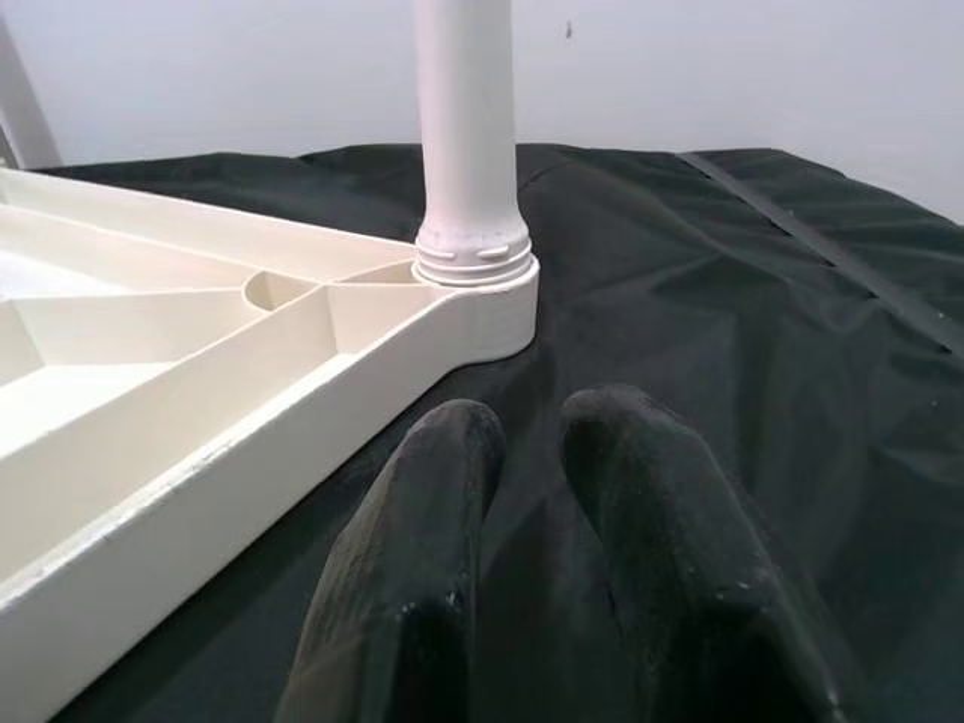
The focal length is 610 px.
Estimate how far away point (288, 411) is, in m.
0.154
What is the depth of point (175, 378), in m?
0.170
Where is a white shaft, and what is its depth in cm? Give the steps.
Position in the image: (473, 237)
Opposite edges: (424, 143), (514, 143)
Apparent size = 514 - 424 = 90 px
Real size ≈ 3.2 cm
Depth = focal length × real size / apparent size = 610 × 3.2 / 90 = 21.7 cm
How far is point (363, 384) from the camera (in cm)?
18.1
